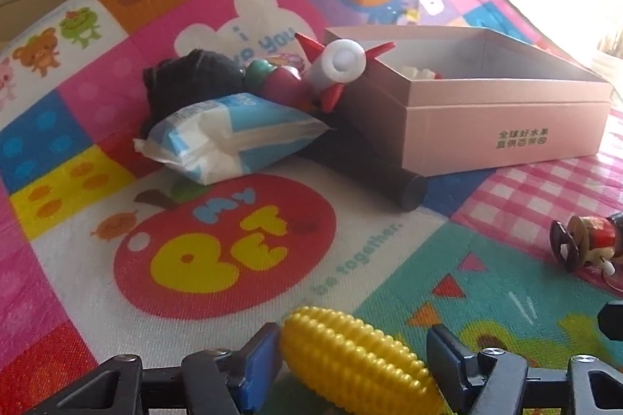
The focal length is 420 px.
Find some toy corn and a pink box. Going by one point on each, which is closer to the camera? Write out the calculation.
Toy corn: at (359, 368), depth ≈ 12.3 cm
Pink box: at (501, 92), depth ≈ 25.5 cm
Comparison: 12.3 < 25.5
Answer: toy corn
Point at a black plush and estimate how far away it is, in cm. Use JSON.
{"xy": [198, 77], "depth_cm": 29.8}
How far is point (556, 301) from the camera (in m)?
0.189
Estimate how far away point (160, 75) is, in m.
0.298
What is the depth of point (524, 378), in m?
0.087
